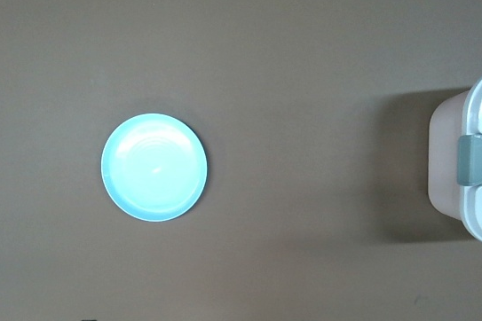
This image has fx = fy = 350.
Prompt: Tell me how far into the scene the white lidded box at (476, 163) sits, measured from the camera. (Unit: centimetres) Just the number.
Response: 42.9

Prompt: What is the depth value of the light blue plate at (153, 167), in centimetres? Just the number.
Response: 60.3

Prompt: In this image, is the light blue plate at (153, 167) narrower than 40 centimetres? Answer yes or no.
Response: Yes.

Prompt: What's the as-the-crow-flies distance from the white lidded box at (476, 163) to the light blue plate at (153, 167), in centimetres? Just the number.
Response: 47.3

